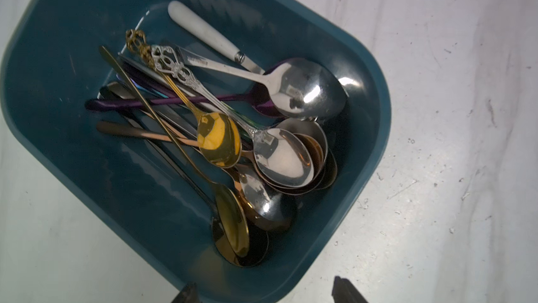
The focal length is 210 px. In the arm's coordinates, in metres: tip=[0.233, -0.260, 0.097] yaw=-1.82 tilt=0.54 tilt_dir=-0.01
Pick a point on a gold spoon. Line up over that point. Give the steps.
Gold spoon: at (219, 140)
Where the gripper would land: (273, 244)
Gap right in the image: about -0.034 m
Gap up in the image: about 0.071 m
Image right, in the arm's axes = (cos(yaw), sin(yaw)) = (cos(-1.82), sin(-1.82)) = (-0.247, -0.969)
Image up, in the arm's axes = (-sin(yaw), cos(yaw)) = (0.969, -0.247)
Move = gap right * image right + gap up * image up = -0.034 * (-0.247, -0.969) + 0.071 * (0.969, -0.247) = (0.077, 0.015) m
Target = tip + move = (0.233, -0.260) + (0.077, 0.015) = (0.310, -0.245) m
Distance to move = sqrt(0.077^2 + 0.015^2) = 0.078 m
Lined up to begin with (within 0.02 m)? 0.078 >= 0.02, so no
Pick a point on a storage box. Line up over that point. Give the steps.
Storage box: at (44, 114)
Where the gripper would land: (273, 244)
Gap right in the image: about -0.166 m
Gap up in the image: about 0.091 m
Image right, in the arm's axes = (cos(yaw), sin(yaw)) = (cos(-1.82), sin(-1.82)) = (-0.247, -0.969)
Image up, in the arm's axes = (-sin(yaw), cos(yaw)) = (0.969, -0.247)
Move = gap right * image right + gap up * image up = -0.166 * (-0.247, -0.969) + 0.091 * (0.969, -0.247) = (0.129, 0.138) m
Target = tip + move = (0.233, -0.260) + (0.129, 0.138) = (0.362, -0.122) m
Distance to move = sqrt(0.129^2 + 0.138^2) = 0.189 m
Lined up to begin with (within 0.02 m)? 0.189 >= 0.02, so no
